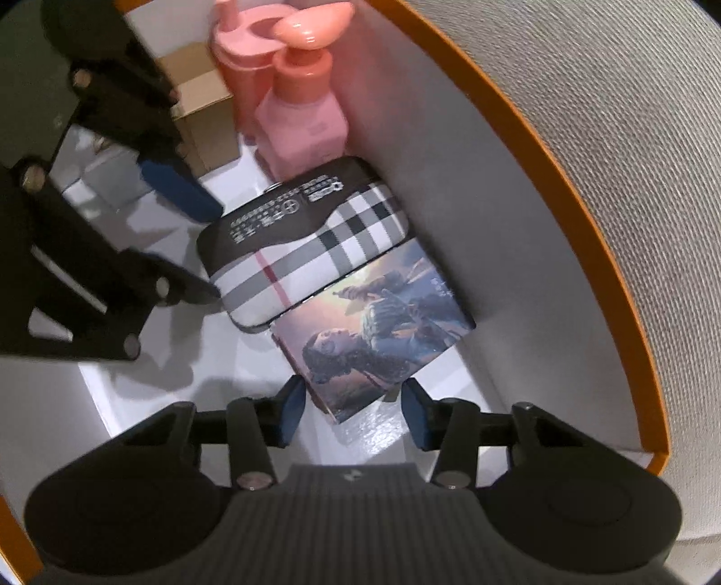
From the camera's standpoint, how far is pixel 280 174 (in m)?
0.168

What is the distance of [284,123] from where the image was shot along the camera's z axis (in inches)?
5.45

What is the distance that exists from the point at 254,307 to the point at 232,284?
0.015m

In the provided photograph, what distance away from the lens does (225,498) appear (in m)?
0.050

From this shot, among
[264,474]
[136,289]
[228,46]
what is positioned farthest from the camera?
[228,46]

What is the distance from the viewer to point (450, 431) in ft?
0.247

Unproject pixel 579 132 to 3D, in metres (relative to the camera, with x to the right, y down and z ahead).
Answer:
(0.081, -0.064, 0.092)

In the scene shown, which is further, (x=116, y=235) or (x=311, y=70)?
(x=116, y=235)

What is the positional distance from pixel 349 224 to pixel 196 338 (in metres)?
0.097

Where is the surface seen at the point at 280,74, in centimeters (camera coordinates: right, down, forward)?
(-3.4, -9.7, 11.3)

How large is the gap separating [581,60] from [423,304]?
0.129 meters

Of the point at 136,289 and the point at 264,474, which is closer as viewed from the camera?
the point at 264,474

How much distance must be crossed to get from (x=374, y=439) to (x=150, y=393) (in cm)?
12.3

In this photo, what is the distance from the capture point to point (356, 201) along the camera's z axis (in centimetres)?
15.9

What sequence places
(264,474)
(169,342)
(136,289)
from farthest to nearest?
1. (169,342)
2. (136,289)
3. (264,474)

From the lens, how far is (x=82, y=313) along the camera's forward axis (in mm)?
68

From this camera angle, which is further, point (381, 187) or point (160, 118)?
point (381, 187)

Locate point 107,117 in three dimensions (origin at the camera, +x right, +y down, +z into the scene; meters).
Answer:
(-0.082, -0.061, 0.071)

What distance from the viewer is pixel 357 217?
157mm

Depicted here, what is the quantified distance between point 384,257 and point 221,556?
0.137 metres

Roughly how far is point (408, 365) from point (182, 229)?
141 mm

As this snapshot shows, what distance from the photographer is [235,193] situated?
174mm

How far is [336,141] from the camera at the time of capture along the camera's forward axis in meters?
0.157
